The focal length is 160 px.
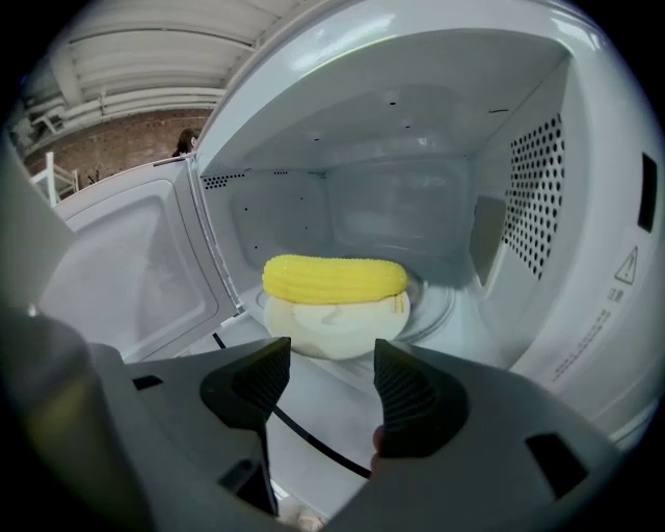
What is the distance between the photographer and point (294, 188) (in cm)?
28.4

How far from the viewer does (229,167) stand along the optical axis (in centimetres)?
16.7

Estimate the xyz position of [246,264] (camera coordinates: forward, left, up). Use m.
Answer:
(0.225, 0.133, 0.000)

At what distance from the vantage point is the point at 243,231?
0.704 ft

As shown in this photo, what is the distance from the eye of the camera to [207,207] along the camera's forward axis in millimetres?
169

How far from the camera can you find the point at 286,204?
0.275 m

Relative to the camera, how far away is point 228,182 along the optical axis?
18.0cm

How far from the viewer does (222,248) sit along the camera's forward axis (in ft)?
0.641

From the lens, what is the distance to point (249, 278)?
0.758ft

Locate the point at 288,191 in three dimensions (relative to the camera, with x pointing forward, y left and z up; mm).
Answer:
(273, 83, 137)

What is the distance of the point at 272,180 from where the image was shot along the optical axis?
0.791 feet

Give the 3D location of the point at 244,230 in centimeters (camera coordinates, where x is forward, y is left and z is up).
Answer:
(21.6, 13.2, 5.2)
